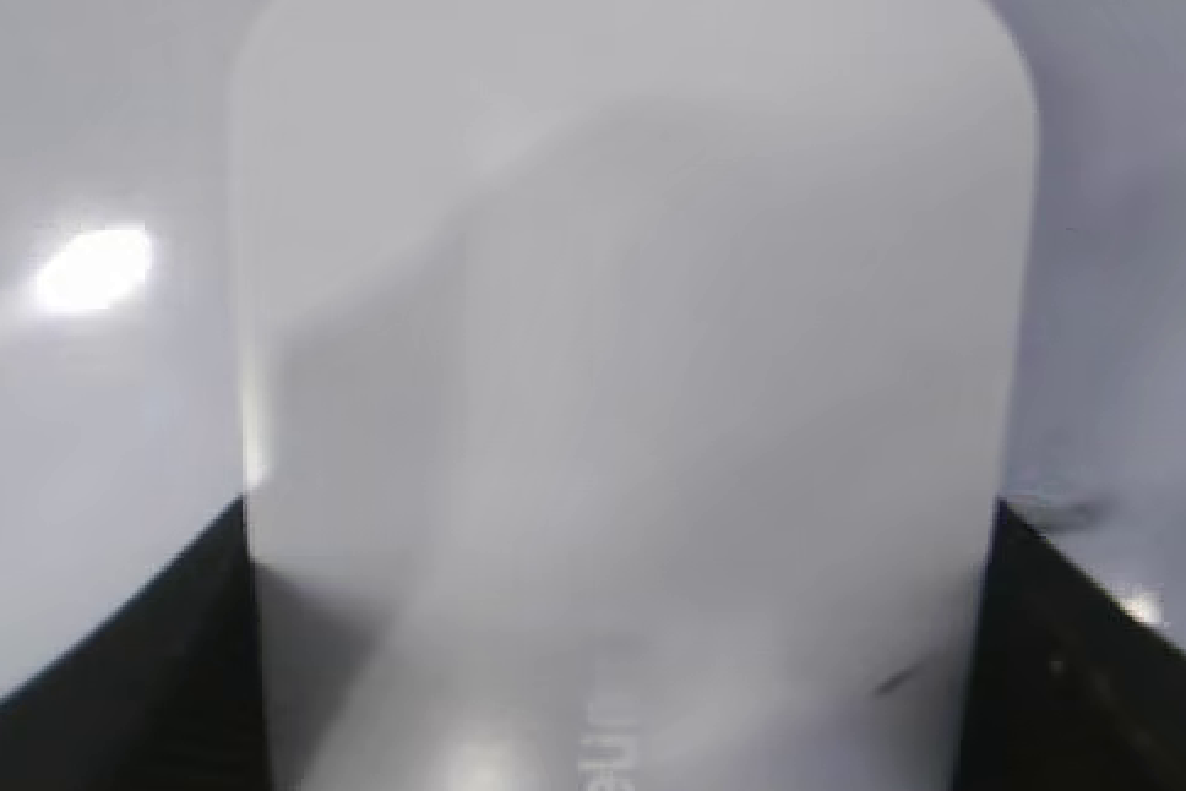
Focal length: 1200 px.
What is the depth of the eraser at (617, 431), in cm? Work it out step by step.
Actual span ≈ 6.5 cm
Edges: (243, 431), (1003, 431)
Apparent span = 1003 - 243 = 760 px
Depth = focal length · actual span / apparent span = 1200 · 6.5 / 760 = 10.3 cm
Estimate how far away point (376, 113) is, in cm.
9.7
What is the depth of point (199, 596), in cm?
9.3
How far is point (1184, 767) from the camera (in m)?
0.07
